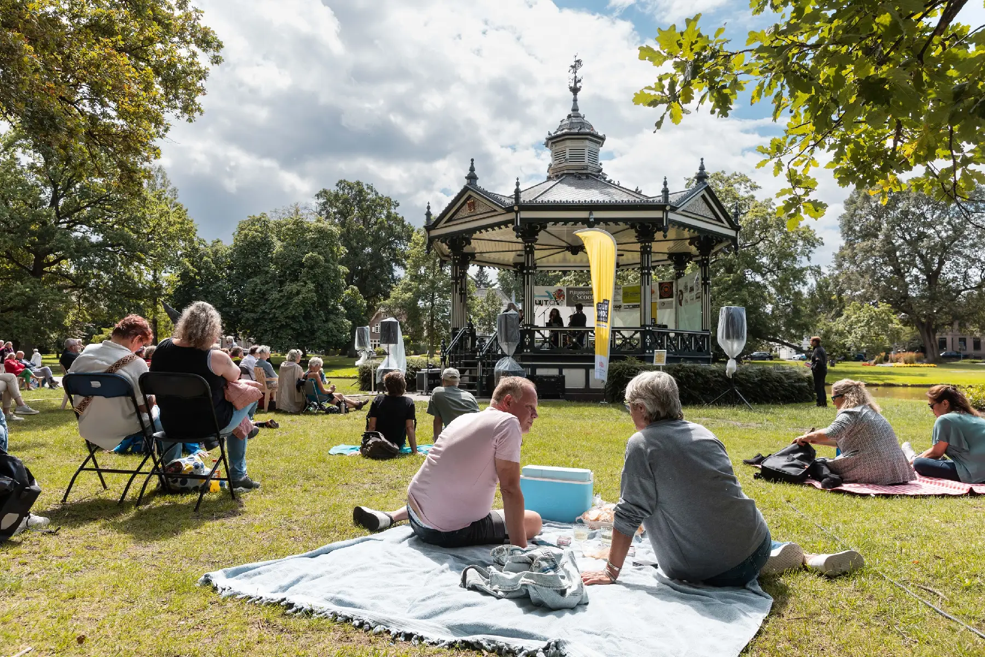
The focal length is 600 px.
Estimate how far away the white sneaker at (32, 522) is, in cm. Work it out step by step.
Edge pixels: (15, 529), (49, 524)
Actual size across the view ≈ 24.9 cm
Size in pixels = √((49 − 15)² + (529 − 524)²) = 34 px
Depth = focal length × actual size ÷ size in pixels = 600 × 24.9 ÷ 34 = 439.4 cm
